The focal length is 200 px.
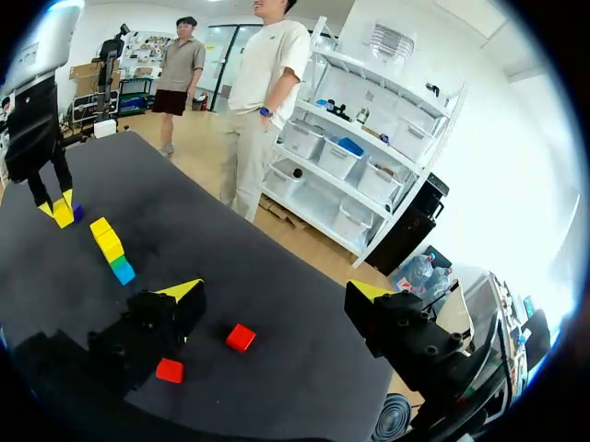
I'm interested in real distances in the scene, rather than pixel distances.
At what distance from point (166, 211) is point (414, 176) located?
1.744m

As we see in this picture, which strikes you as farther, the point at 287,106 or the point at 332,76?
the point at 332,76

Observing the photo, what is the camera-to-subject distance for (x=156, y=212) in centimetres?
36.7

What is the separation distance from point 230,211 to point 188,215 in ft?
0.340

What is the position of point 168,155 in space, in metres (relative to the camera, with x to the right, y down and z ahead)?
(-1.284, -0.671, 1.855)

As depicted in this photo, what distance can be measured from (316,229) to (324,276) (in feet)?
4.545

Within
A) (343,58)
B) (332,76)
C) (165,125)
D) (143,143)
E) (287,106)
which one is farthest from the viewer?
(165,125)

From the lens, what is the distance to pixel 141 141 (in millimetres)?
564

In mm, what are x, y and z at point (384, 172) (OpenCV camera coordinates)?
(699, -286, 1177)

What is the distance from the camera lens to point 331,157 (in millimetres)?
1325

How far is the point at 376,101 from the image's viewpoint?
4.382 ft

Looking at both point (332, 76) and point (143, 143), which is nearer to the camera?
point (143, 143)

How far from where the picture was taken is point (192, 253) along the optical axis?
1.090 ft

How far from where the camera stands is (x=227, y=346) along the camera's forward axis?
22.9 centimetres

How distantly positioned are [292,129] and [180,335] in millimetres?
1480

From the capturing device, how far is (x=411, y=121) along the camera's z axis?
4.094 feet

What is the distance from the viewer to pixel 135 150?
507 mm

